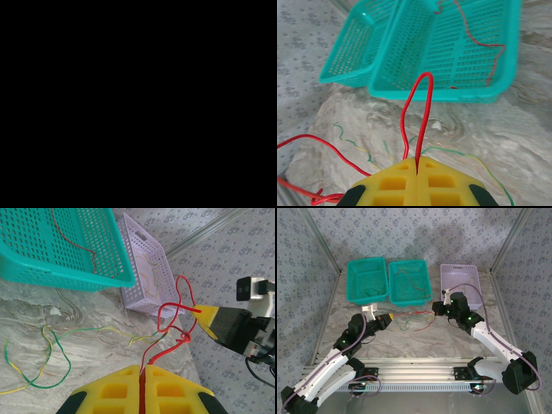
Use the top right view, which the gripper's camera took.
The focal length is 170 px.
Question: Which one is more distant from the lens: the surface at (x=418, y=127) or the surface at (x=277, y=65)? Answer in a sentence.
Answer: The surface at (x=277, y=65) lies farther out.

Question: Would you say the surface at (x=407, y=180) lies more than 5.4 inches from where the camera is? (Y/N)
Answer: N

Question: farther from camera: the surface at (x=485, y=177) or the surface at (x=351, y=35)? Tell me briefly.
Answer: The surface at (x=351, y=35), I'd say.

